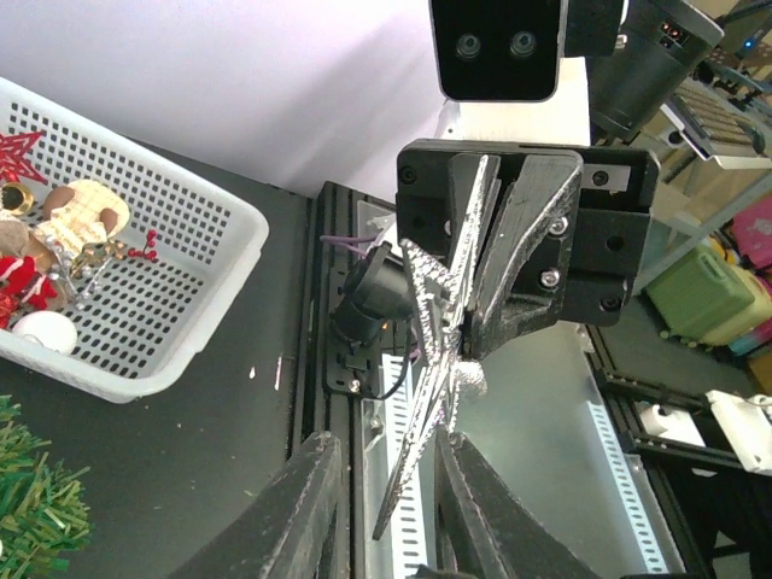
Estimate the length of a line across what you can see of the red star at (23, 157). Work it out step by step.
Physical size ≈ 4.5 cm
Edge pixels: (23, 134), (23, 176)
Size in pixels = 176 - 134 = 42 px
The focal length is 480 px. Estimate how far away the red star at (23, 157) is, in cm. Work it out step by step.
Depth = focal length × physical size / size in pixels = 480 × 4.5 / 42 = 51.4 cm
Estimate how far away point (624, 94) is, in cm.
22.6
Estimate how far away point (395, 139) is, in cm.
77.8
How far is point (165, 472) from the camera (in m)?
0.426
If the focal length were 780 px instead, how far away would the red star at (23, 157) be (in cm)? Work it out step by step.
Depth = focal length × physical size / size in pixels = 780 × 4.5 / 42 = 83.6 cm
